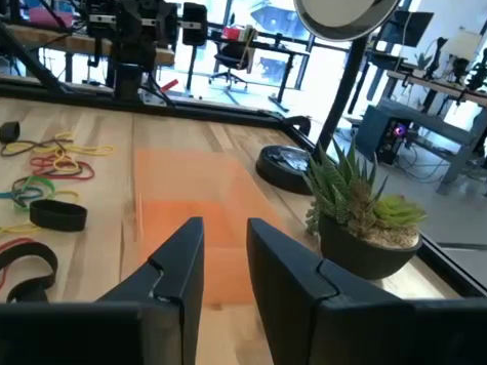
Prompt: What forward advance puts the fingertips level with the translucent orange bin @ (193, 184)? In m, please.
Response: 0.297 m

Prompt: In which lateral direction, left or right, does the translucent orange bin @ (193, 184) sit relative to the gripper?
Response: left

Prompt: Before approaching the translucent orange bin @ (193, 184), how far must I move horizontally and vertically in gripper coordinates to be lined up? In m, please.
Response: 0.021 m left and 0.099 m down

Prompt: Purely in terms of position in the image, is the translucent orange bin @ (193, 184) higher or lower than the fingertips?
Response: higher

